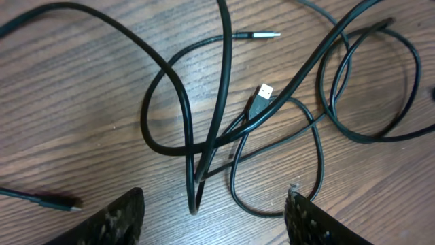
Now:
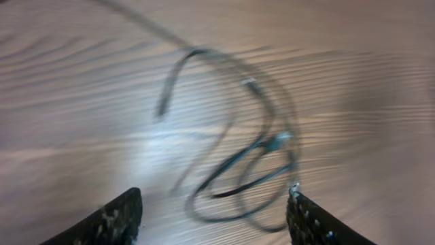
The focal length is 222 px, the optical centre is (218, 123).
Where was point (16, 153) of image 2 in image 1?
out of view
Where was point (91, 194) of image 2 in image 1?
[15, 232]
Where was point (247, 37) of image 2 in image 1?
out of view
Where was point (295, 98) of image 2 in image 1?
[303, 33]
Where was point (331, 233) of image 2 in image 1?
on the gripper
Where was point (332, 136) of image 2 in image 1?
[364, 82]
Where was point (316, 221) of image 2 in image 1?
on the gripper
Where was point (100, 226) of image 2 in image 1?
on the gripper
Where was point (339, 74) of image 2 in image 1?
out of view
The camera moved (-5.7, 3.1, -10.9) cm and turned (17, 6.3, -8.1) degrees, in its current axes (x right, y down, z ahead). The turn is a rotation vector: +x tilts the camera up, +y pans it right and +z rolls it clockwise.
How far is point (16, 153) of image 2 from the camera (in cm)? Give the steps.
Match in image 1: out of view, so can't triangulate
Depth ≈ 21.7 cm
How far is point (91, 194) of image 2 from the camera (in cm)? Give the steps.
Match in image 1: (15, 232)
Lens distortion: small
With the camera's turn undone = (15, 232) rotated by (-17, -6.3, 8.1) degrees = (-116, 309)
Disparity in x = -116 - 91 = -207 px
Pixels from centre = -116 - 218 = -334 px
Depth = (focal length * move right - pixels from centre * move ahead) / disparity = (222 * (-5.7) - (-334) * (-10.9)) / (-207) = (-1265.4 - 3640.6) / (-207) = -4906 / (-207) = 23.7 cm
